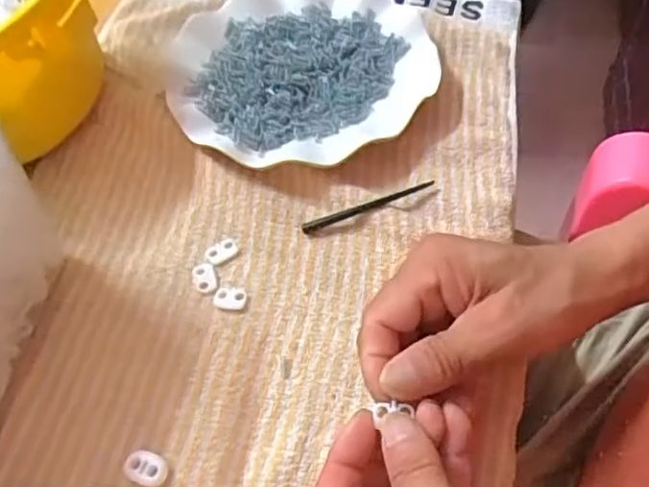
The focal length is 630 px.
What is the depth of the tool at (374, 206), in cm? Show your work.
Opposite edges: (301, 231), (433, 180)
Real span across the line of sight ≈ 8.7 cm
Apparent span = √((433 - 301)² + (231 - 180)²) = 142 px
Distance from the camera = focal length × real span / apparent span = 630 × 8.7 / 142 = 38.6 cm
